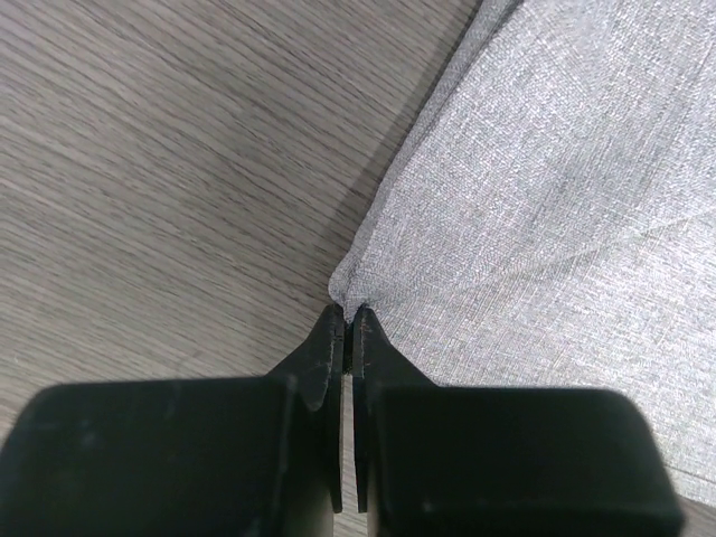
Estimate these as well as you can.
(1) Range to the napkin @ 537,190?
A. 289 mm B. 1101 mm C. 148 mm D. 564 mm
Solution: C
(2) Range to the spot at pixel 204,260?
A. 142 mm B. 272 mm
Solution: A
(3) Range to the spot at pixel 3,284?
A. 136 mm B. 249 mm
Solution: A
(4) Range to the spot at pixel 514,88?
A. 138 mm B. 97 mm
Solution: A
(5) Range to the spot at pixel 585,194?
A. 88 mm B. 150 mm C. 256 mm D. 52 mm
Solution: B
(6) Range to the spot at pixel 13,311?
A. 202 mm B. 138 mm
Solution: B
